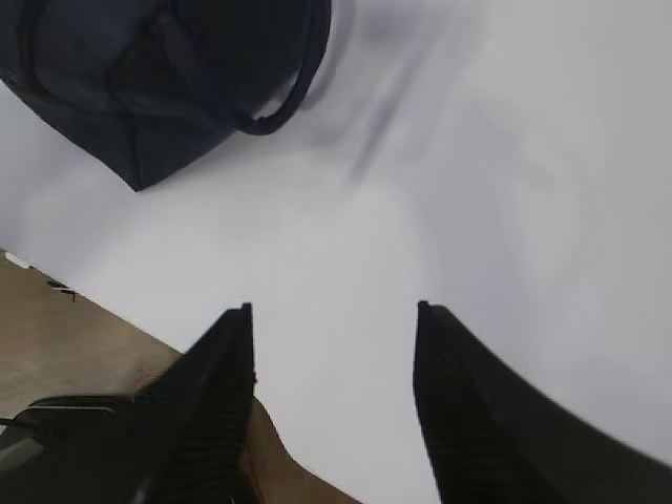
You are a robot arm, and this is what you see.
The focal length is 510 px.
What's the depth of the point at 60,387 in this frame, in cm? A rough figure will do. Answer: 108 centimeters
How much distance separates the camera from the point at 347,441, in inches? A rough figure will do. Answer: 15 inches
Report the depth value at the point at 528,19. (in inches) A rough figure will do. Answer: 20 inches
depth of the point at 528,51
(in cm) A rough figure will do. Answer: 50 centimeters
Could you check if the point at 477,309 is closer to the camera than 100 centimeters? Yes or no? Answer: yes
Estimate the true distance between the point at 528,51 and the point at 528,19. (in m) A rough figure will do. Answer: 0.04 meters
